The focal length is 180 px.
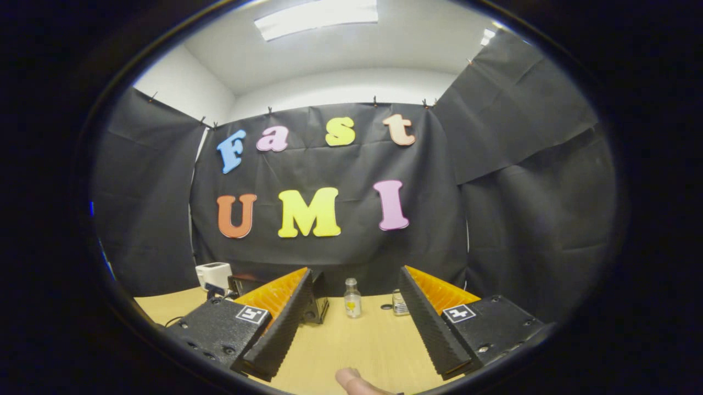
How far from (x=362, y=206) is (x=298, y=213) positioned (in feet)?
1.206

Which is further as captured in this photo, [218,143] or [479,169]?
[218,143]

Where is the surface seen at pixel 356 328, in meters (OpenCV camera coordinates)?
(0.011, 0.493, 0.451)

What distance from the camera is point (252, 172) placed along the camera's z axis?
1008mm

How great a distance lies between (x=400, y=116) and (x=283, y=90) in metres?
1.732

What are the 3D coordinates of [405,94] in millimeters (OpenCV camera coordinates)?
(588, -1375, 1592)

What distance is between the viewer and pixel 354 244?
91.3cm

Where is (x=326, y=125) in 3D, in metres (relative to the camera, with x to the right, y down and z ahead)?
(-0.182, -0.587, 1.106)

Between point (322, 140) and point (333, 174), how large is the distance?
287mm

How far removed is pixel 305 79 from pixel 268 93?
1.813 feet

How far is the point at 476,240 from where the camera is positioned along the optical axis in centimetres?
74.3

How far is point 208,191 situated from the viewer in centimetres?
96.6

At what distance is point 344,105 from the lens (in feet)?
3.797

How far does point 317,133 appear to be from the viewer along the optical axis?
1.088 meters

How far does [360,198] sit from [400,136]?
54.6 cm

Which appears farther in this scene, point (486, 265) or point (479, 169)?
point (479, 169)

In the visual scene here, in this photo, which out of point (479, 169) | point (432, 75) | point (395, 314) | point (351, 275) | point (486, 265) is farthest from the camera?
point (432, 75)

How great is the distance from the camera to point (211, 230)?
0.906 metres

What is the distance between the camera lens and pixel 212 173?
39.56 inches

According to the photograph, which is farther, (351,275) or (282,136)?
(282,136)

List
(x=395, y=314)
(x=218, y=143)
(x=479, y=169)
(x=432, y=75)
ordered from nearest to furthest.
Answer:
(x=395, y=314) < (x=479, y=169) < (x=218, y=143) < (x=432, y=75)

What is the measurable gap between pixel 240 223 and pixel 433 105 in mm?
1671

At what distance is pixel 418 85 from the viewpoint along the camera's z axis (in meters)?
1.626
